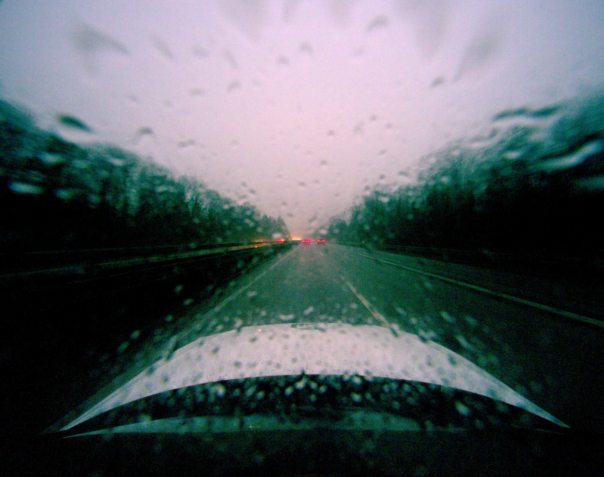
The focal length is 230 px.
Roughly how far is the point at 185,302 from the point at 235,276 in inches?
147

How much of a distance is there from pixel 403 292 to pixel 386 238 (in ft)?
119

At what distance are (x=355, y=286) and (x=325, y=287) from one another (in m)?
1.00

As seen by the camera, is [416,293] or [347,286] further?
[347,286]

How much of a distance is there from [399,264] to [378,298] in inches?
318

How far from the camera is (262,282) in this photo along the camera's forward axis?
26.2 feet

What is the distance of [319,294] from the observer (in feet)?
20.7

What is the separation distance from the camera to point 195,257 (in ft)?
29.4

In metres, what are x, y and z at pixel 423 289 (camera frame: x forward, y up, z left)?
(6.53, -1.51, -3.40)

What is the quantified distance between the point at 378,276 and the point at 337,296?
3767 mm

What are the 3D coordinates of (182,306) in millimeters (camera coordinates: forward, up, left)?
(5191, -1582, 2853)

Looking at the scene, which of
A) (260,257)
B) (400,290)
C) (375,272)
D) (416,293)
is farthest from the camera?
(260,257)

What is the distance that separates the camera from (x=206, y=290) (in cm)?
678

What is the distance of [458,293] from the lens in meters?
6.00

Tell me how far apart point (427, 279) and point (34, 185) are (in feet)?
133

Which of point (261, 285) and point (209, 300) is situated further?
point (261, 285)

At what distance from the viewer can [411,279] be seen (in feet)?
27.0

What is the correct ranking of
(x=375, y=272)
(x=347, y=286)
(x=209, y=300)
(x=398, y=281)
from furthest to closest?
(x=375, y=272) > (x=398, y=281) > (x=347, y=286) > (x=209, y=300)

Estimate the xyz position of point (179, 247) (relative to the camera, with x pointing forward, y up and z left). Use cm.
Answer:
(717, -32, 401)

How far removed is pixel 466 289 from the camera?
6.68 m

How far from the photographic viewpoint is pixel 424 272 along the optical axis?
10.0 meters

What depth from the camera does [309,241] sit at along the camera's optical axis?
2197 inches

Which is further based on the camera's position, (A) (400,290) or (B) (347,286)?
(B) (347,286)
